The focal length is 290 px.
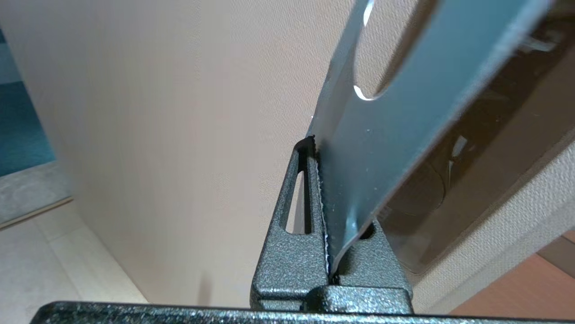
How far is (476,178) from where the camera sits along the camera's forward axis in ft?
0.437

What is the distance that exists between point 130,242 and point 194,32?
632 millimetres

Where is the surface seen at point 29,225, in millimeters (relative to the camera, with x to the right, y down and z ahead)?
(-947, 227, 1048)

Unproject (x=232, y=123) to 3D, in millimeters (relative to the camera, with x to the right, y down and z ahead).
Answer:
(-44, -32, 232)

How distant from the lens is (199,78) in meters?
0.238

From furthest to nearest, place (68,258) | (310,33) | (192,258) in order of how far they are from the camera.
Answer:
(68,258), (192,258), (310,33)

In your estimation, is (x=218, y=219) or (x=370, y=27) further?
(x=218, y=219)

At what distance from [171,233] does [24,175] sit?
3.946ft

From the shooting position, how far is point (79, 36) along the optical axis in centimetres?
37.8

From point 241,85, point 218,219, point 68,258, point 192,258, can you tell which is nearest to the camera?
point 241,85

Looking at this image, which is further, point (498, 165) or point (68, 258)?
point (68, 258)

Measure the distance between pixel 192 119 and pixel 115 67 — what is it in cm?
15.5

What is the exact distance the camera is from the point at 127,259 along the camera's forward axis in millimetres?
812

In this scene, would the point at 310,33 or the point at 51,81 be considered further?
the point at 51,81

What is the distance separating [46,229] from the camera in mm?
1044

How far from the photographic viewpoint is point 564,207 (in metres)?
0.124

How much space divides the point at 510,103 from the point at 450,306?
0.134 m

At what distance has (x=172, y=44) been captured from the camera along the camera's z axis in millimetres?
244

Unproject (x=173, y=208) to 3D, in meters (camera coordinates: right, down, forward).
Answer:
(-0.157, 0.062, 0.397)

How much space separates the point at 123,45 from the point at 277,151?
225 millimetres

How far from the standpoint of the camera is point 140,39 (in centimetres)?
27.6

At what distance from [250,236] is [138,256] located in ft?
1.762

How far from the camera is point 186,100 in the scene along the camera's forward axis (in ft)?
0.871
